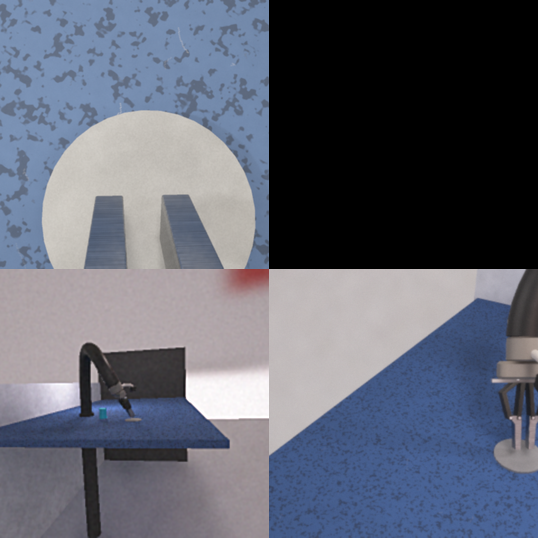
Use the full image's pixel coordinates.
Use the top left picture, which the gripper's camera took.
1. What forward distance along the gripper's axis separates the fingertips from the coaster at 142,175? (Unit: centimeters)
~2 centimeters
